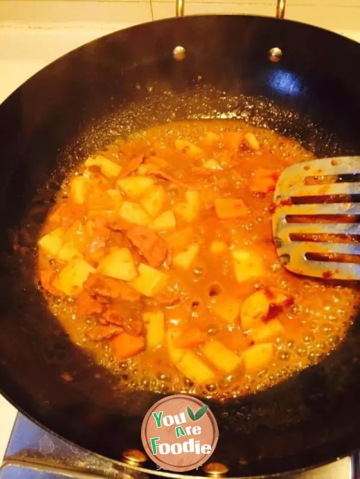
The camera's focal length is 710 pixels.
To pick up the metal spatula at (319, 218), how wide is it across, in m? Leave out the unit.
0.09
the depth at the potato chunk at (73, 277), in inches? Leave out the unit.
21
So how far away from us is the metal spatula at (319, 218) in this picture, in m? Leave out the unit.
0.53
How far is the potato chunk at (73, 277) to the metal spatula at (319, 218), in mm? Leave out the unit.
188
